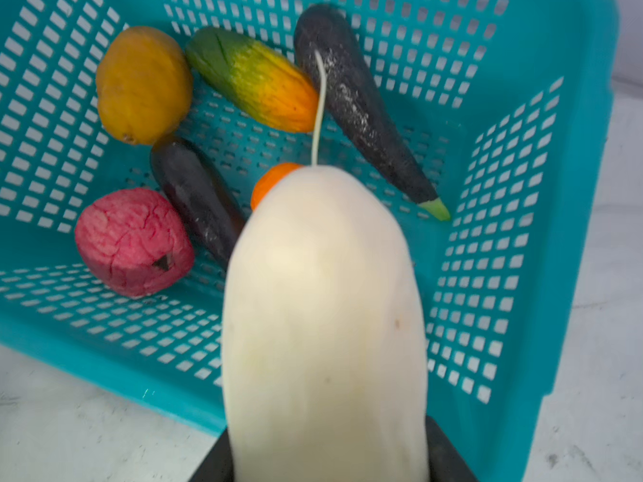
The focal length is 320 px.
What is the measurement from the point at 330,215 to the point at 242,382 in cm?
4.0

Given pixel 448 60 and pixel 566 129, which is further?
pixel 448 60

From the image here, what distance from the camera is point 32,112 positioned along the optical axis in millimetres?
229

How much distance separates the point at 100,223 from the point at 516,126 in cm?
26.4

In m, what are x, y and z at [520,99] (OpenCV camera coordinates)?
(0.126, -0.083, 0.203)

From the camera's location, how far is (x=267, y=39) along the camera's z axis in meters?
0.259

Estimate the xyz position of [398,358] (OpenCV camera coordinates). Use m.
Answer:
(0.017, 0.024, 0.070)

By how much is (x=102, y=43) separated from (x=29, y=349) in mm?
220

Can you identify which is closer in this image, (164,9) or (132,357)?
(132,357)

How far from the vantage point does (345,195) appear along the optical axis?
0.250ft

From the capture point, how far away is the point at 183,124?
0.945 ft

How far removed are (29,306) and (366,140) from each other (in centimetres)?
21.8

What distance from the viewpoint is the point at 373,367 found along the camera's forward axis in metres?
0.067

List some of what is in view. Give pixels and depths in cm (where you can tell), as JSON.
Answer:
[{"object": "small orange", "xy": [273, 180]}, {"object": "tapered green-to-orange cucumber", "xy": [253, 78], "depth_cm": 23.6}, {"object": "teal perforated plastic basket", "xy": [572, 120], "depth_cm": 15.3}, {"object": "rounded yellow-orange mango", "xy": [143, 83], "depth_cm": 23.7}]

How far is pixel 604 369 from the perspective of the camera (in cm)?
22.5

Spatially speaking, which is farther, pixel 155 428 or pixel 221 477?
pixel 155 428

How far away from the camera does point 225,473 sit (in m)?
0.071

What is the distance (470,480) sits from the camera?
0.217ft
